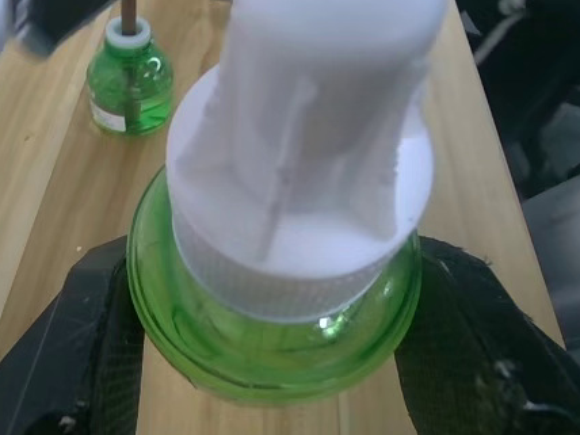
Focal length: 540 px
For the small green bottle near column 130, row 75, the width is 4 centimetres.
